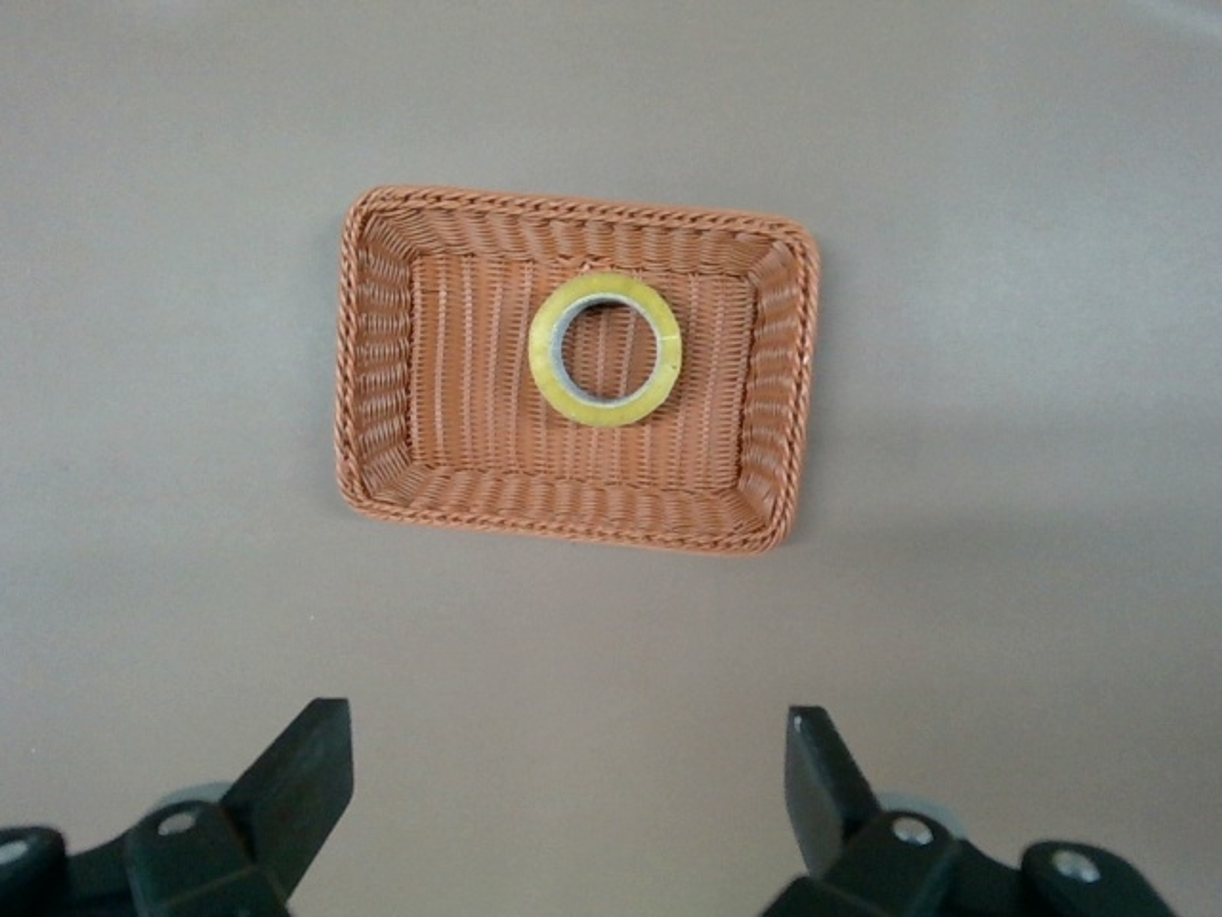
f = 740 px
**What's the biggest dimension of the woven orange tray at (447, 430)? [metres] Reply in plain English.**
0.345 m end to end.

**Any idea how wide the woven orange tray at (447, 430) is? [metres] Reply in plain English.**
Looks like 0.243 m.

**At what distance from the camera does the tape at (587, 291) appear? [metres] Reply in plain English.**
Roughly 0.545 m.

